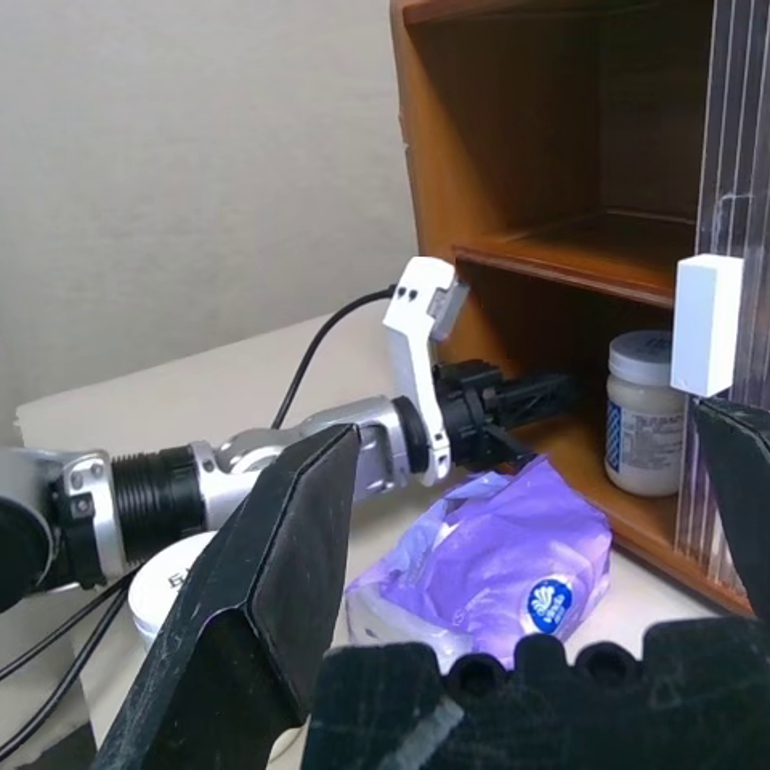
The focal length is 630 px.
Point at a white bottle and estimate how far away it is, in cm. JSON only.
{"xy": [645, 408], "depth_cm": 36.3}
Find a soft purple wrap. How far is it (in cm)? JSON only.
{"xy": [504, 562], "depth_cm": 28.9}
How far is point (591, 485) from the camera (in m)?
0.40
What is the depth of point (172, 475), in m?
0.30
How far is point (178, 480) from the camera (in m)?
0.30
